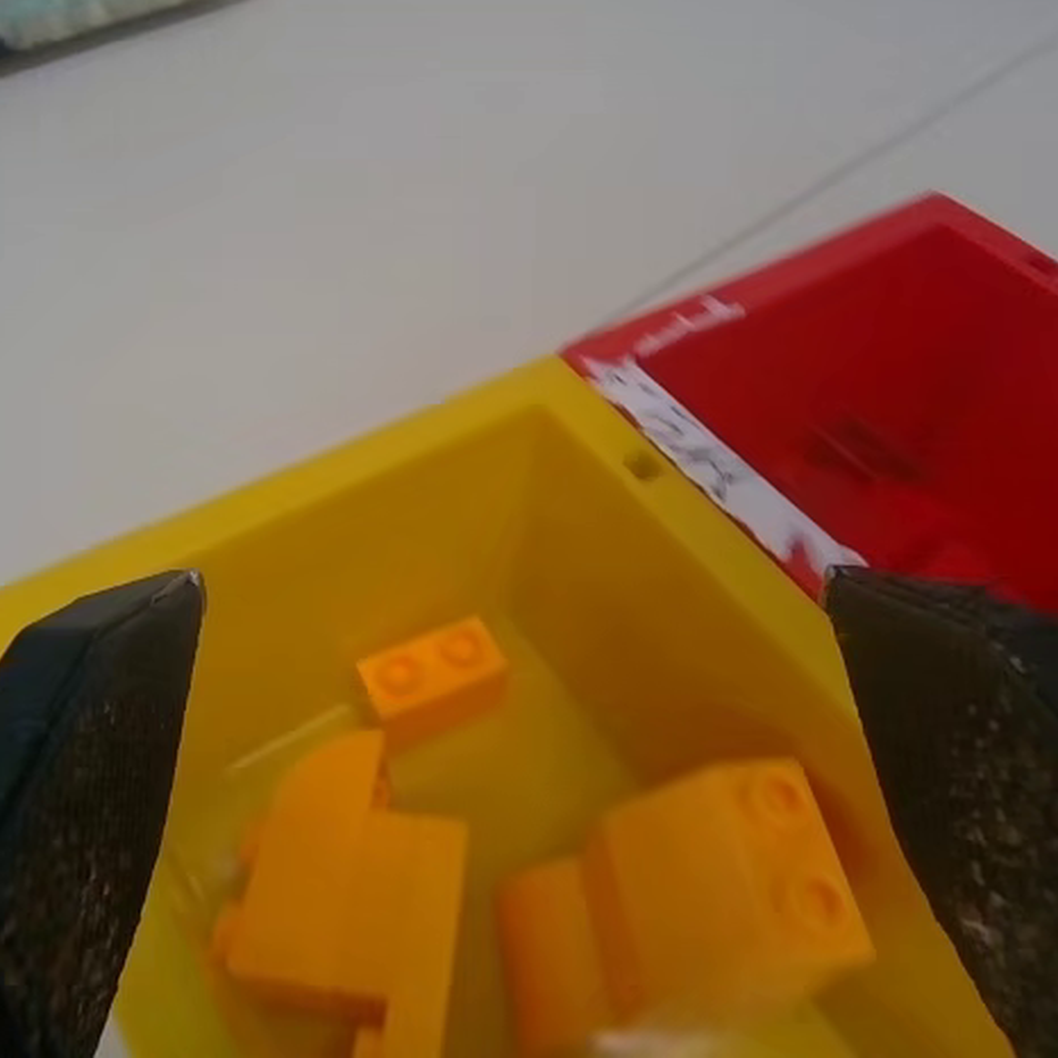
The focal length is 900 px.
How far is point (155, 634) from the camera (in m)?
0.09
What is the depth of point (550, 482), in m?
0.18
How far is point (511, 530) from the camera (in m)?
0.19
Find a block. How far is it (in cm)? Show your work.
Location: (437, 682)
Opposite edges: (372, 710), (500, 652)
Span in pixels = √((500 − 372)² + (710 − 652)²) = 141 px
Real span ≈ 3.0 cm
Depth = focal length × real span / span in pixels = 900 × 3.0 / 141 = 19.1 cm
